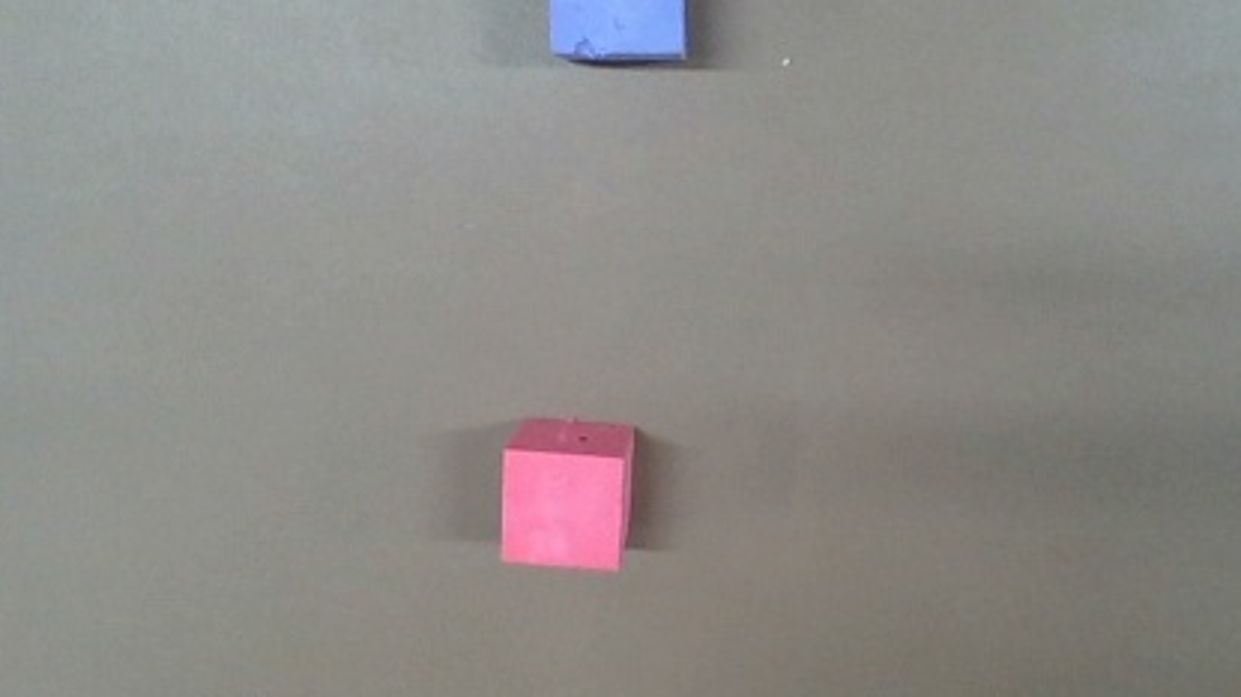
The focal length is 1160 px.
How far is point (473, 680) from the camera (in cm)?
65.4
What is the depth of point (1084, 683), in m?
0.641
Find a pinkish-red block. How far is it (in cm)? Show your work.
Pixel: (566, 498)
Endpoints: (561, 565), (572, 419)
Apparent size = sqrt((572 - 561)^2 + (565 - 419)^2) = 146 px
Actual size ≈ 7.7 cm
Depth = focal length * actual size / apparent size = 1160 * 7.7 / 146 = 61.2 cm
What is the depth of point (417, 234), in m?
0.609
